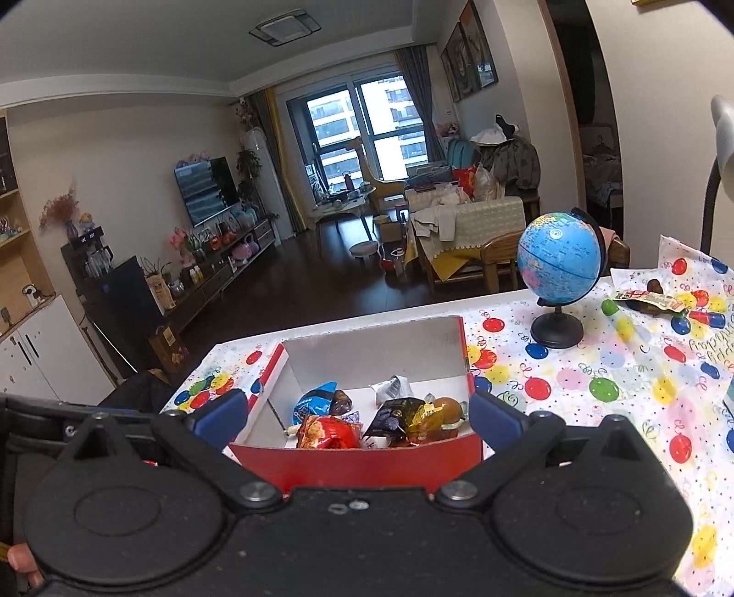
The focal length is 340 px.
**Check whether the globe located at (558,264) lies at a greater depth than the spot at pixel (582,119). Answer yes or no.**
No

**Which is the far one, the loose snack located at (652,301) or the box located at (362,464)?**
The loose snack

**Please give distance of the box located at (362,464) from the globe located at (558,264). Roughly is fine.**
About 36 cm

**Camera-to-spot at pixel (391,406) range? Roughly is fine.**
About 39 cm

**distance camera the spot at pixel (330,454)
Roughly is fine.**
About 31 cm

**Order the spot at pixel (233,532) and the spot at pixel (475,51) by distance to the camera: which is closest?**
The spot at pixel (233,532)

